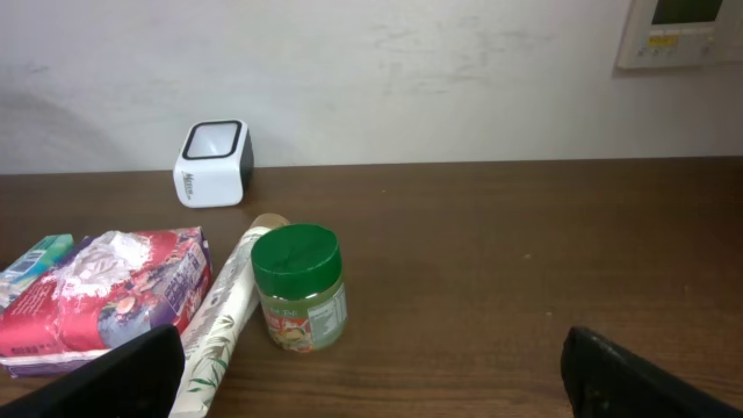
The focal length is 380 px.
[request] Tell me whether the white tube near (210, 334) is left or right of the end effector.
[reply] left
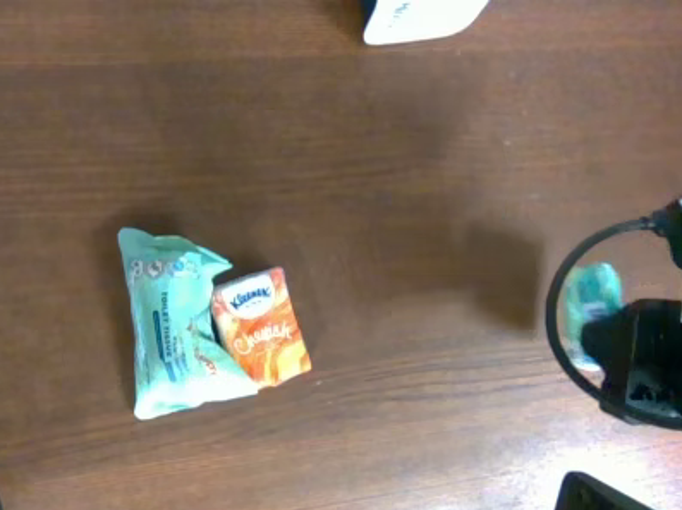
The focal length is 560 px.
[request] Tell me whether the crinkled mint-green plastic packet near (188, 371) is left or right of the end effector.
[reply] left
